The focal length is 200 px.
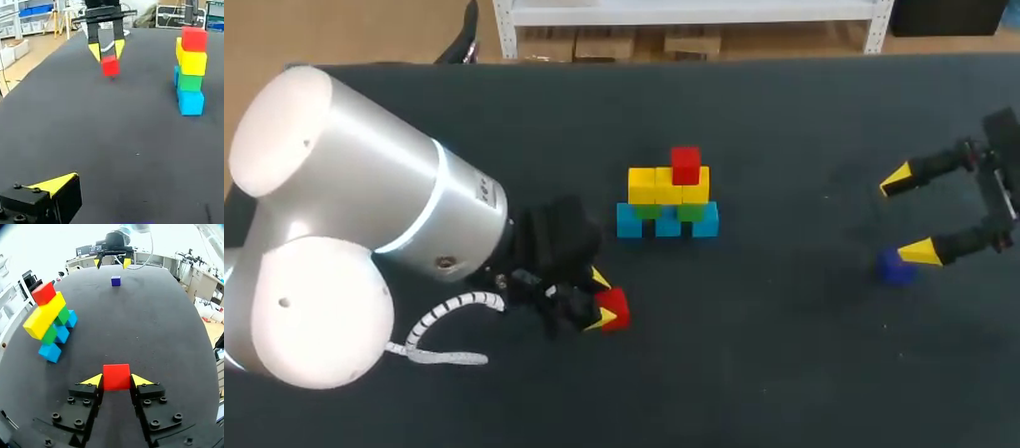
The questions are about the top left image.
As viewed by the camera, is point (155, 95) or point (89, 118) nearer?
point (89, 118)

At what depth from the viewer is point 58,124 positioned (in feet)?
0.952

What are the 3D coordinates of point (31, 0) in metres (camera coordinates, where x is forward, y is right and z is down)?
(4.086, -2.095, -2.571)

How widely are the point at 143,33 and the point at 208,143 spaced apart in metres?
0.572

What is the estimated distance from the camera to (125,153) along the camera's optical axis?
23.5 cm

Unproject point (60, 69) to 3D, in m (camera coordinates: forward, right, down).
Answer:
(0.460, -0.124, -0.096)

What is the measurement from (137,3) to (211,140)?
4.255 metres

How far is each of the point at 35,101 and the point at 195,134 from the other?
0.891ft

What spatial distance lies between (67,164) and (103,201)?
6.5 centimetres

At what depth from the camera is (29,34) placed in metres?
4.559

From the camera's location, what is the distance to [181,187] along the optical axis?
0.185 meters

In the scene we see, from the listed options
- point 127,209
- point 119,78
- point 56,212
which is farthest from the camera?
point 119,78

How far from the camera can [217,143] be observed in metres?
0.228

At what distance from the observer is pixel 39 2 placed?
4084mm

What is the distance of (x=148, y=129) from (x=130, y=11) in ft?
0.820

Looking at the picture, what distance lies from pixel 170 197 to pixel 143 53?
0.412m

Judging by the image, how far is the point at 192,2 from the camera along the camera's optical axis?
2.196 m

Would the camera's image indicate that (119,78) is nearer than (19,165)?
No

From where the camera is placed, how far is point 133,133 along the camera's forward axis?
261 mm

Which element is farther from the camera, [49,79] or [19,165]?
[49,79]

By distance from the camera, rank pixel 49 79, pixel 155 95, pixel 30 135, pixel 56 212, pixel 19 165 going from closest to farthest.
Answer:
pixel 56 212 → pixel 19 165 → pixel 30 135 → pixel 155 95 → pixel 49 79

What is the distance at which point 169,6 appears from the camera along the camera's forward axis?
3.321 m

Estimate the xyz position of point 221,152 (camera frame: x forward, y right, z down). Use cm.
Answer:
(21.4, 12.8, 5.0)
